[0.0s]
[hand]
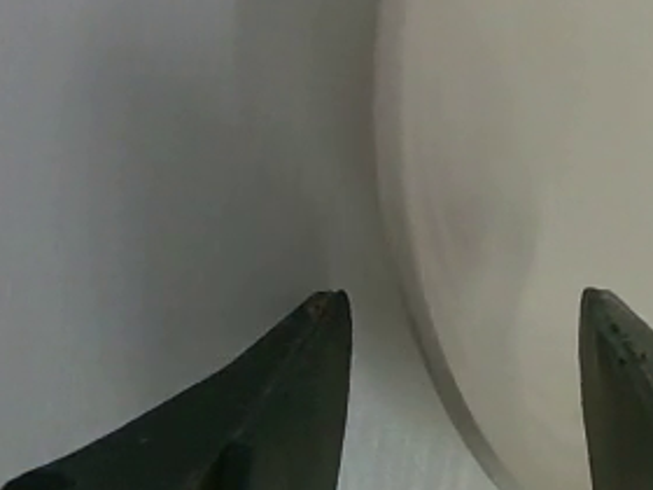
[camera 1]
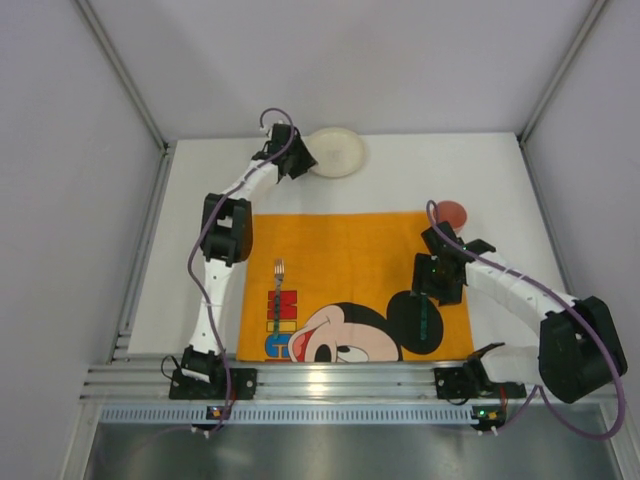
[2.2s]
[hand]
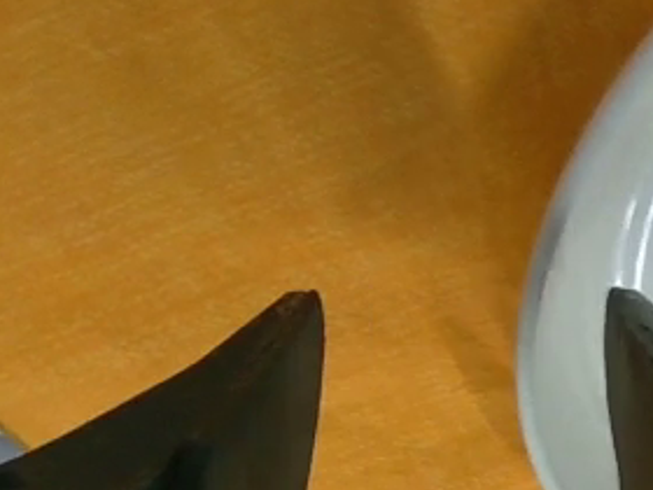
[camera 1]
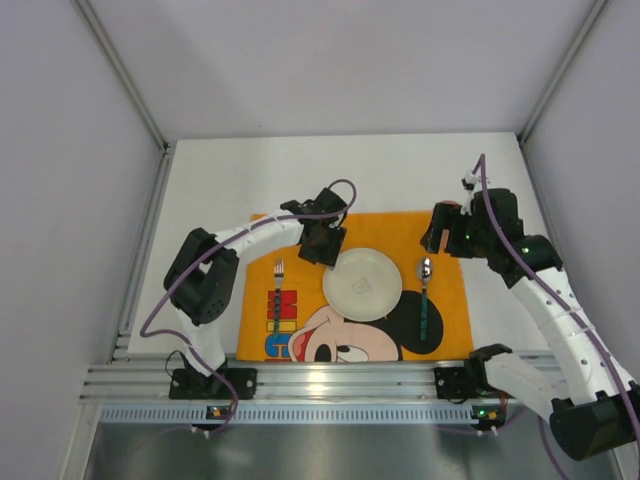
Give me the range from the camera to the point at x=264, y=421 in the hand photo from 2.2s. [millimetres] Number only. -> 113
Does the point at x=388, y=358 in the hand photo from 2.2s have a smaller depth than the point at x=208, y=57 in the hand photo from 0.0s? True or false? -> false
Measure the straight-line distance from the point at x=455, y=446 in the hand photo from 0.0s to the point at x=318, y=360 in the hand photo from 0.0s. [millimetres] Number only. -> 64
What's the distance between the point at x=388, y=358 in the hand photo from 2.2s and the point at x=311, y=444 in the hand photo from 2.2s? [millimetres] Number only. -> 47
